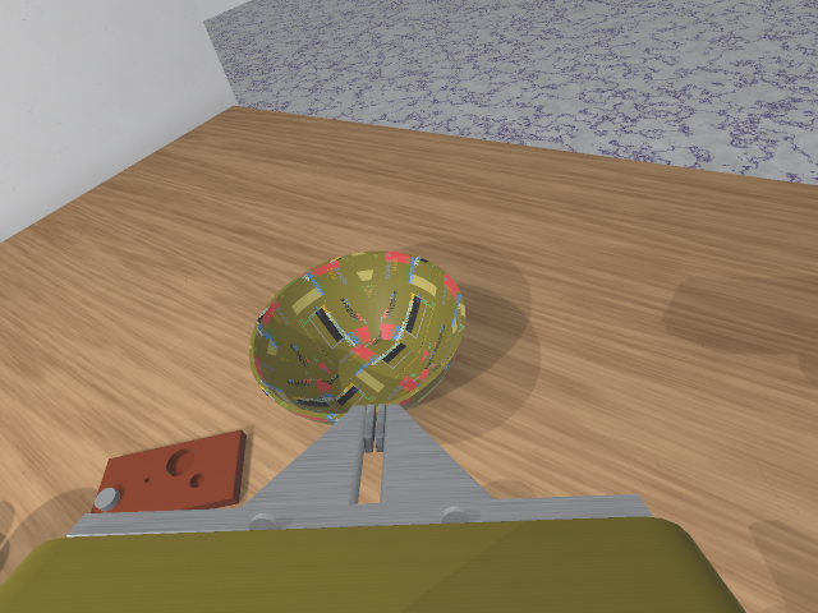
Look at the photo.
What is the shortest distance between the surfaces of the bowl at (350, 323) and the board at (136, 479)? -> about 2 in
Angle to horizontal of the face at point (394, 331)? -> about 51°
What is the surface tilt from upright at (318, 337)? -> about 35°
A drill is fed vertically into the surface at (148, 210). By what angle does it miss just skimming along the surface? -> about 90°
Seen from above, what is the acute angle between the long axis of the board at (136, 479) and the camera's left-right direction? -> about 9°
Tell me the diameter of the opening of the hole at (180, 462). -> about 1 in
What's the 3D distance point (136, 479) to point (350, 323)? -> about 8 in
